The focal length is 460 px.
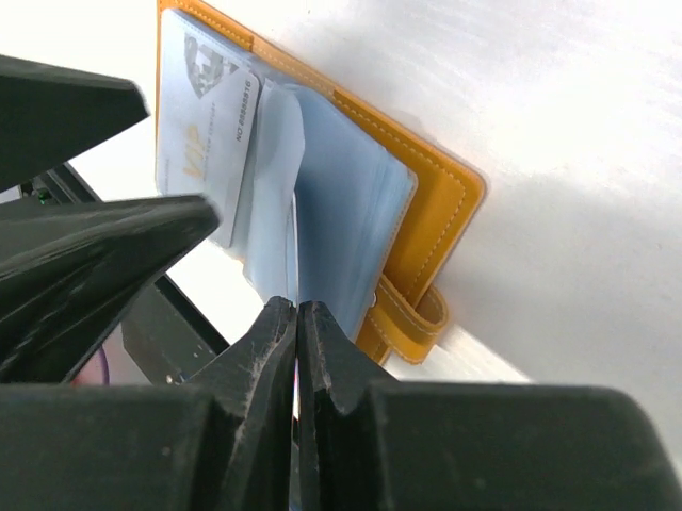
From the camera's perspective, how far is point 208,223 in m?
0.13

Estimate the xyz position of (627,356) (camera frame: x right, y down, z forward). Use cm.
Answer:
(7.4, 2.6, 12.5)

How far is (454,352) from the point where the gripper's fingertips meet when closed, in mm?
58

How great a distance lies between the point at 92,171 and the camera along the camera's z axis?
327 millimetres

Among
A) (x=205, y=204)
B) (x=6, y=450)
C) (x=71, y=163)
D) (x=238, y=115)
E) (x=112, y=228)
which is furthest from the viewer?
(x=71, y=163)

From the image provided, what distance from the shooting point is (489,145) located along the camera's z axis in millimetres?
128

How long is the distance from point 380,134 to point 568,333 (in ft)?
0.26

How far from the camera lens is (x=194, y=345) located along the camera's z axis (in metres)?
0.32

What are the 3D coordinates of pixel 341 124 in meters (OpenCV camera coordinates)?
(0.000, -0.042, 0.146)

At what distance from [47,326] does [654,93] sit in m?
0.15

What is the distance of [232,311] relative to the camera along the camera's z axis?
0.26 metres

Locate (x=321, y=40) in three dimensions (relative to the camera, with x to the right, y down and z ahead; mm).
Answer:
(-7, -71, 151)

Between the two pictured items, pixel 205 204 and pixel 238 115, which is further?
pixel 238 115

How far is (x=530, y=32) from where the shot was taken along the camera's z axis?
0.365 ft

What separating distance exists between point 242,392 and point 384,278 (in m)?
0.10

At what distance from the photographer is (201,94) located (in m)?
0.19

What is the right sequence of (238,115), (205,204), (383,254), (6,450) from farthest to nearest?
(238,115) > (383,254) > (205,204) > (6,450)

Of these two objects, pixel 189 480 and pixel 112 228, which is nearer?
pixel 189 480

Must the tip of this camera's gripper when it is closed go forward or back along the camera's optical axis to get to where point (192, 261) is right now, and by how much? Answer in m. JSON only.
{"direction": "forward", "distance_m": 0.122}

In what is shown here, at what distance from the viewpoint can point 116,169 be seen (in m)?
0.30

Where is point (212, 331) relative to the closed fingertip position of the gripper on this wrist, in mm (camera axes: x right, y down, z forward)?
(-69, 32, 144)

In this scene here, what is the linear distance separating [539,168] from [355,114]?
0.06m

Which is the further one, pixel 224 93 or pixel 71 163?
pixel 71 163

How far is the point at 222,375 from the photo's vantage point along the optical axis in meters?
0.08

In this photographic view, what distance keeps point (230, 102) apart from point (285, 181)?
3.9cm

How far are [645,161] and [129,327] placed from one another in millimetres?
399

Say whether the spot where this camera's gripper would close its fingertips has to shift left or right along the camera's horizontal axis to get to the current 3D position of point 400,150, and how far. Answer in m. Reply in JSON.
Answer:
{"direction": "right", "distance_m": 0.032}
